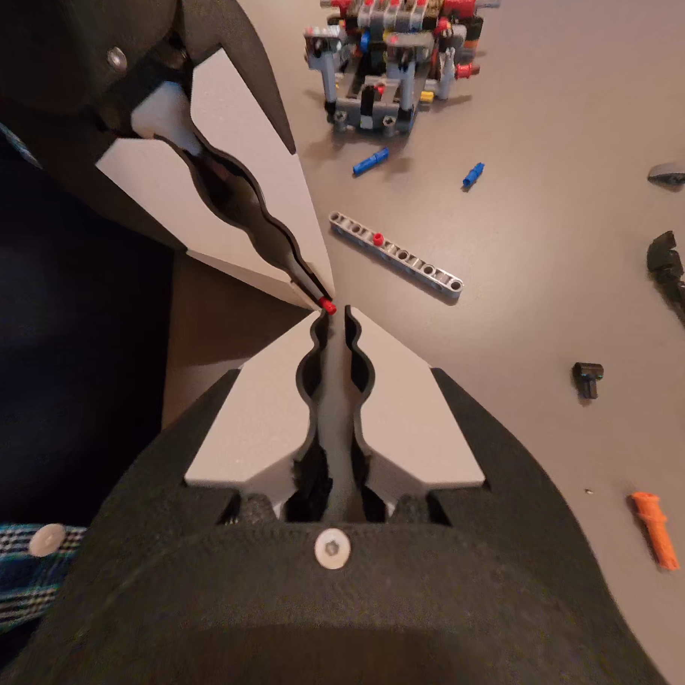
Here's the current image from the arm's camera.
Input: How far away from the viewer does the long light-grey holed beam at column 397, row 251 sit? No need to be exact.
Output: 17 centimeters, roughly.
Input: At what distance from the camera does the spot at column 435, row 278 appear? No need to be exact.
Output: Close to 16 centimeters.
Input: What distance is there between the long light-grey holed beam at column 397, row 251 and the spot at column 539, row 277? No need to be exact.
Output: About 7 centimeters, straight-line.
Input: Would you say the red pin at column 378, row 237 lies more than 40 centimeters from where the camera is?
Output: no
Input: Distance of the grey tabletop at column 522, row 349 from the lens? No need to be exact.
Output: Approximately 15 centimeters.
